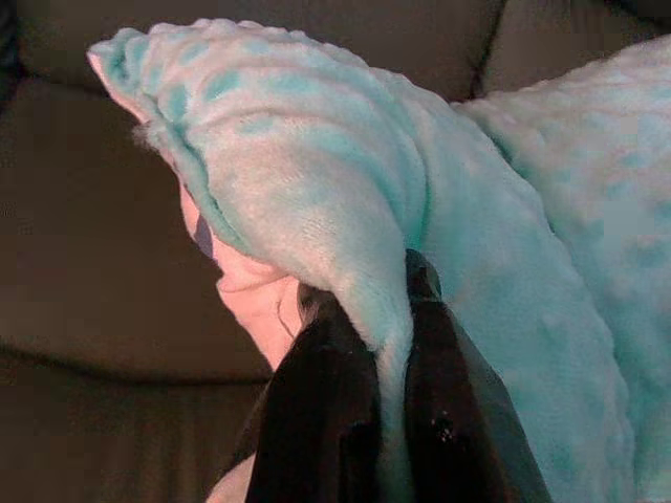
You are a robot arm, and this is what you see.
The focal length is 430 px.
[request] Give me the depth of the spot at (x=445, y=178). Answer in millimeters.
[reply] 120 millimeters
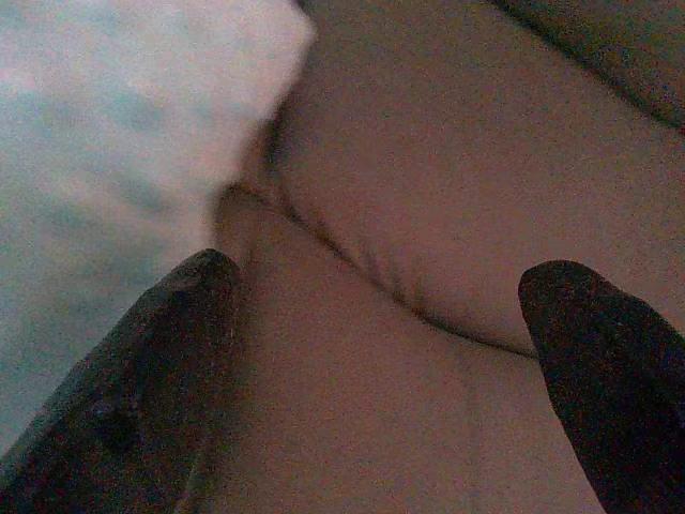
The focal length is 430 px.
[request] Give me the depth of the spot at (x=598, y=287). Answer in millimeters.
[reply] 80 millimeters
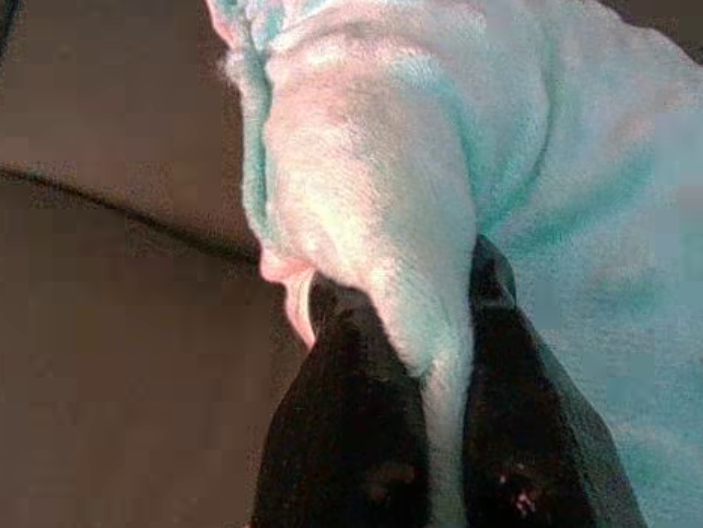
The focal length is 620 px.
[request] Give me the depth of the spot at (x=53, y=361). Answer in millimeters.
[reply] 236 millimeters
